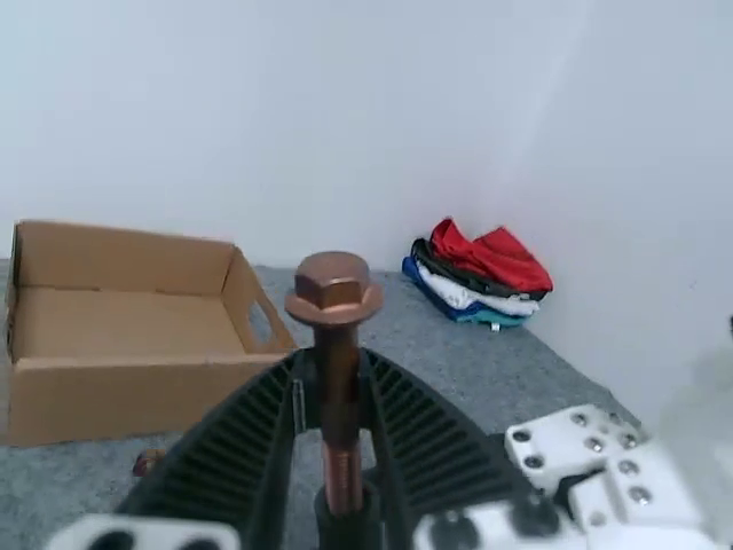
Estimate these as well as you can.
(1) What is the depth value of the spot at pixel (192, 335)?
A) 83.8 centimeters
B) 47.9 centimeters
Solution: B)
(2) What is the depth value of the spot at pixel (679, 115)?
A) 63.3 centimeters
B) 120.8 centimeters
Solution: A)
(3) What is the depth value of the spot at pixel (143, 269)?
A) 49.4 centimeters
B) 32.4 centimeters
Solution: A)
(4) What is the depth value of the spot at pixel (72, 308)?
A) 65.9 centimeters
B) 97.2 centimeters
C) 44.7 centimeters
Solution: C)
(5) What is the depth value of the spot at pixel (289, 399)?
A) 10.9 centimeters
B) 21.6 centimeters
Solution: A)
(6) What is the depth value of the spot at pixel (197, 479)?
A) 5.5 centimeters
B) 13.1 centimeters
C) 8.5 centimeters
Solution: C)
